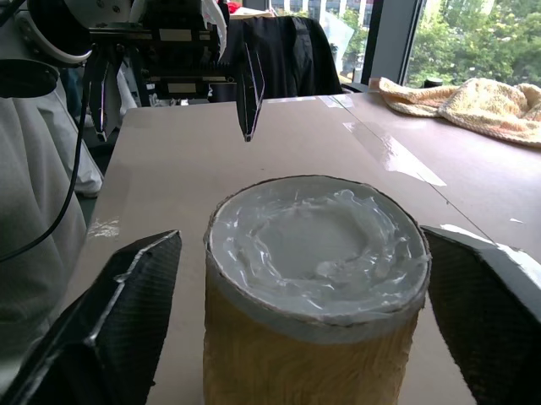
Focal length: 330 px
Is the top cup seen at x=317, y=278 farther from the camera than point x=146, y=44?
no
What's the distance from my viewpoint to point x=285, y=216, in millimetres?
89
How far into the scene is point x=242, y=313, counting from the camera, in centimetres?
7.0
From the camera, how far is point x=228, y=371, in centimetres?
8.3
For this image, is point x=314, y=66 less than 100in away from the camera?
yes
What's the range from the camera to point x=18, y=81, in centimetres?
30.0
